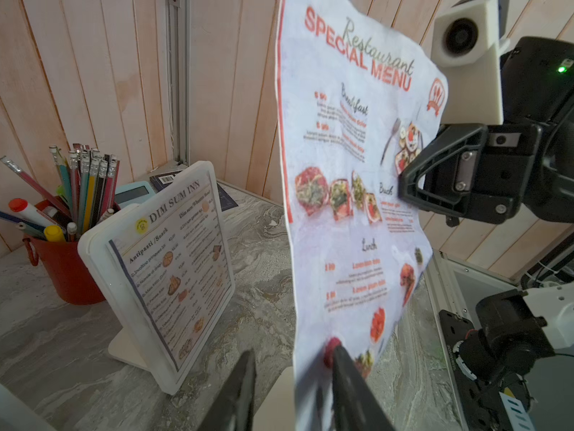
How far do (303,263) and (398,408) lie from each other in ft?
1.238

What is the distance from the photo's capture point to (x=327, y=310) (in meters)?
0.097

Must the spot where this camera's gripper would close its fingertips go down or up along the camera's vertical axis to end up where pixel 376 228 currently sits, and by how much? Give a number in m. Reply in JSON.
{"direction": "up", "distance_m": 0.045}

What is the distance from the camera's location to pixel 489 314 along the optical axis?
369mm

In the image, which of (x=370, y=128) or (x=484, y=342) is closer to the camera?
(x=370, y=128)

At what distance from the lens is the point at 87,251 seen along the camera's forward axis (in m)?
0.177

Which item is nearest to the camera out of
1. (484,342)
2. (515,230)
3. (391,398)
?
(391,398)

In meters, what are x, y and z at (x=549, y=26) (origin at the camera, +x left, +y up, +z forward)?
(-0.458, 0.308, 0.412)

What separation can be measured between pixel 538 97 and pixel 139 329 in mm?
370

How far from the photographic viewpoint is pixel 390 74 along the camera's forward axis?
0.433ft

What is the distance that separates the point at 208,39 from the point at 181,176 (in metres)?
0.464

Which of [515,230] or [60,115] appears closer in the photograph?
[60,115]

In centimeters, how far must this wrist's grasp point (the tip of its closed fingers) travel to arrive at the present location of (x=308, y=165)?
7.1

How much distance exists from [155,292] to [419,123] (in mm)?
265

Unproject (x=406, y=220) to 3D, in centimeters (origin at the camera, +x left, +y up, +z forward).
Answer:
(-8.2, -0.3, 16.2)

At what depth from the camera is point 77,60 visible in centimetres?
41.1

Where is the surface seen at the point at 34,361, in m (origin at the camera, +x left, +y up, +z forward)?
(0.295, -0.159, 0.286)

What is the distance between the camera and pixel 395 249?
14.7 cm

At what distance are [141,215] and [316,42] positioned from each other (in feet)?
0.636

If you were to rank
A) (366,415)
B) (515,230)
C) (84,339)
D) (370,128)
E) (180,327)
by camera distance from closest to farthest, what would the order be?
(366,415) < (370,128) < (180,327) < (84,339) < (515,230)

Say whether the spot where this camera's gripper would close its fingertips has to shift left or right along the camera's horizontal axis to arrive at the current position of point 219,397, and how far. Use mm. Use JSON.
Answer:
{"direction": "left", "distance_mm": 22}

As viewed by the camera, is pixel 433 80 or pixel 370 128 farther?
pixel 433 80

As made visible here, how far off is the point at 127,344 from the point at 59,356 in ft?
0.234

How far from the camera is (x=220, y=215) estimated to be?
0.336 m

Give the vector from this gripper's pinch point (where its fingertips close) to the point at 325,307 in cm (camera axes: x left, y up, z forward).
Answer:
(-1.3, 1.7, 0.2)

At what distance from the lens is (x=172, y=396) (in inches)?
11.42

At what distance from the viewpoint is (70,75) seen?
0.407 metres
